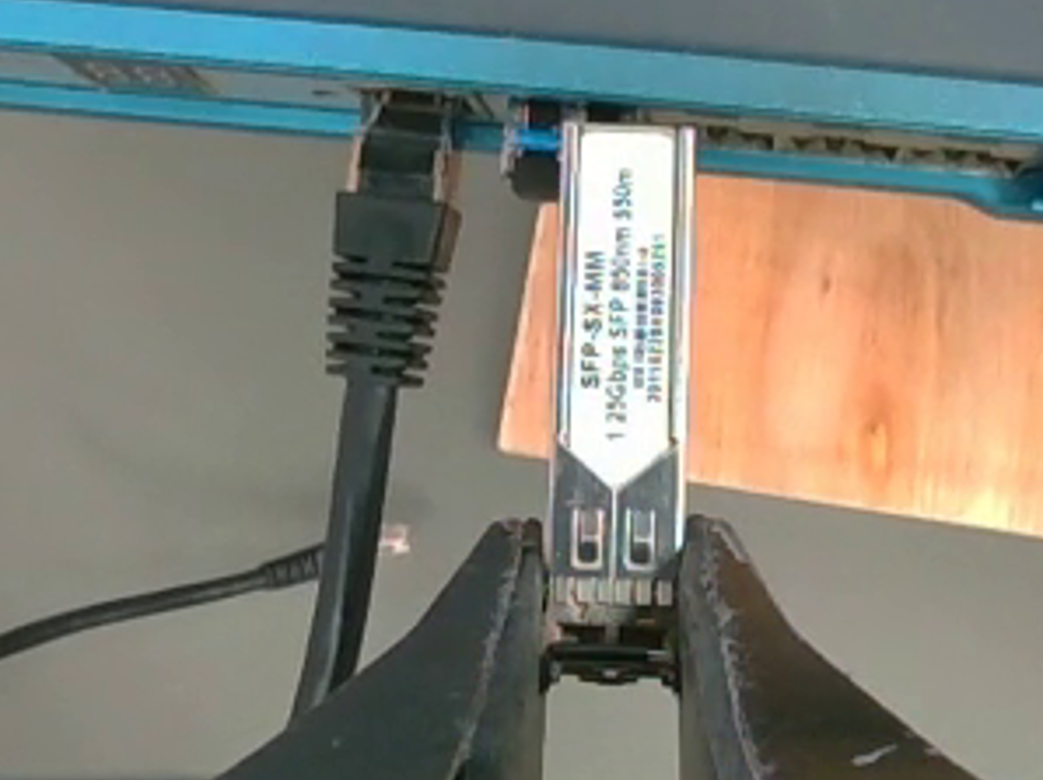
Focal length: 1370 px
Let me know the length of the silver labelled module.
Approximately 50 mm
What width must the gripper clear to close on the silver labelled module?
Approximately 12 mm
